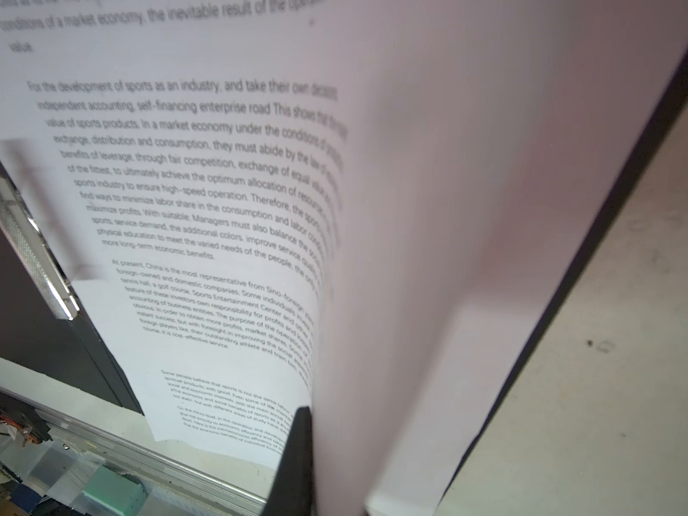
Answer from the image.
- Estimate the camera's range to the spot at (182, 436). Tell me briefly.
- Approximately 0.224 meters.
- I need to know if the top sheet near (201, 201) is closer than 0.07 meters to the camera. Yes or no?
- No
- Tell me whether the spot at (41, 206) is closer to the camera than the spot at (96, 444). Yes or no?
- Yes
